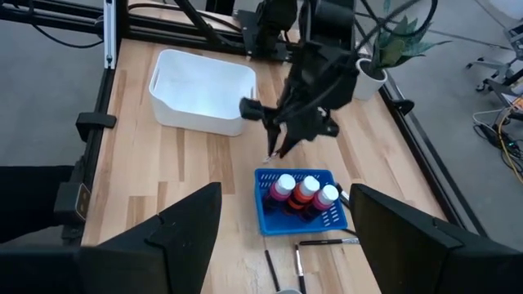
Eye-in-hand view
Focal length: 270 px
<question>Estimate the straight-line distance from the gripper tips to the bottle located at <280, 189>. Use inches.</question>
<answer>12.1 inches</answer>
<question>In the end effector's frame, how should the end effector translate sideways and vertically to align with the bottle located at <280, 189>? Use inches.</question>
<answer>right 0.7 inches; down 5.8 inches</answer>
